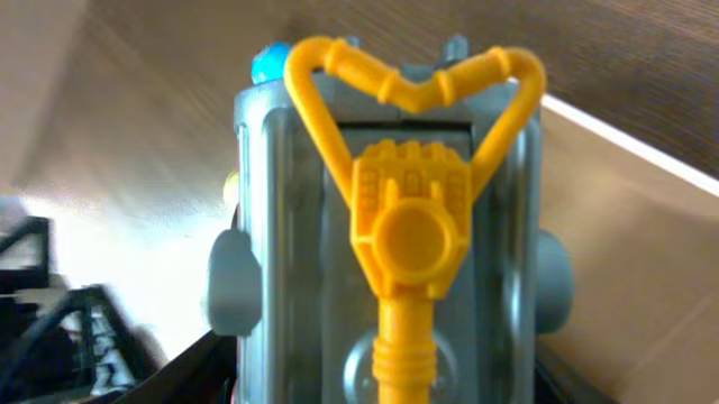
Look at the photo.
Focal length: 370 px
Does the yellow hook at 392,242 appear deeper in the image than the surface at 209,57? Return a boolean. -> False
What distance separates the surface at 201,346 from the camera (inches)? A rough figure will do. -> About 3 inches
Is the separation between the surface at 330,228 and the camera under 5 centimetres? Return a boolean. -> False
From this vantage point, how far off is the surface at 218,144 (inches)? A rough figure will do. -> About 17 inches
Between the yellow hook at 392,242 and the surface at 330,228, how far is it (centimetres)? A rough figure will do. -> About 2 centimetres
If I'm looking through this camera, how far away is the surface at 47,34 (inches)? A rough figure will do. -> About 23 inches
